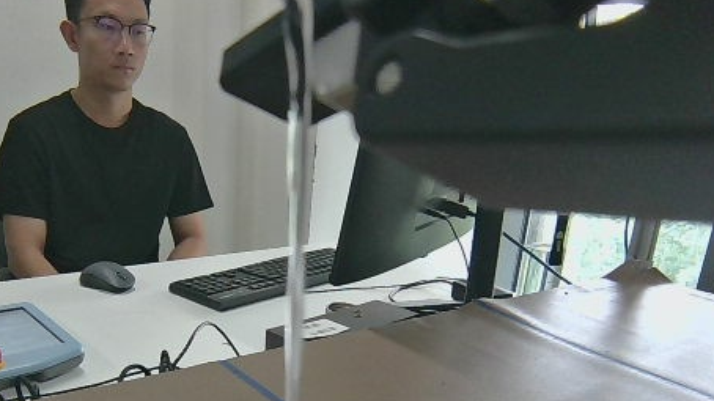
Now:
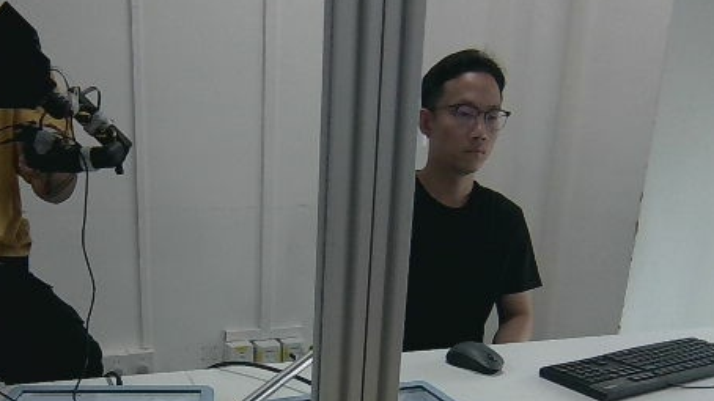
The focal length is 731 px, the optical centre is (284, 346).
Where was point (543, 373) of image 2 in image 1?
[171, 288]
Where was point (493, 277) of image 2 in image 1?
[159, 199]
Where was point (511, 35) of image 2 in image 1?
out of view
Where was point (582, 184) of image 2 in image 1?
hidden
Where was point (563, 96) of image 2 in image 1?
[245, 18]
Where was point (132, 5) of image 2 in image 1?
out of view
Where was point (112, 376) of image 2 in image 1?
out of view
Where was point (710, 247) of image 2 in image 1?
hidden
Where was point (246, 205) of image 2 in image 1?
out of view
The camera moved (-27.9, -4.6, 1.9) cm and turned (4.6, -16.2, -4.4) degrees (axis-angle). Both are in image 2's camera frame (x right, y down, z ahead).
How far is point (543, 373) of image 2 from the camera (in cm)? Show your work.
In image 1: (171, 288)
Lens distortion: small
With the camera's turn undone = (171, 288) rotated by (-4.6, 16.2, 4.4) degrees = (382, 347)
Parallax in x = 382 - 543 = -161 px
Pixels from centre = 382 - 284 = 98 px
Depth = (focal length · move right - pixels from centre · move ahead) / parallax = (731 · (-27.9) - 98 · 1.9) / (-161) = (-20394.9 - 186.2) / (-161) = -20581.1 / (-161) = 127.8 cm
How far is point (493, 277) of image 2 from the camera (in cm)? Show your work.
In image 1: (159, 199)
Lens distortion: small
With the camera's turn undone = (159, 199) rotated by (-4.6, 16.2, 4.4) degrees = (377, 259)
Parallax in x = 377 - 493 = -116 px
Pixels from centre = 377 - 284 = 93 px
Depth = (focal length · move right - pixels from centre · move ahead) / parallax = (731 · (-27.9) - 93 · 1.9) / (-116) = (-20394.9 - 176.7) / (-116) = -20571.6 / (-116) = 177.3 cm
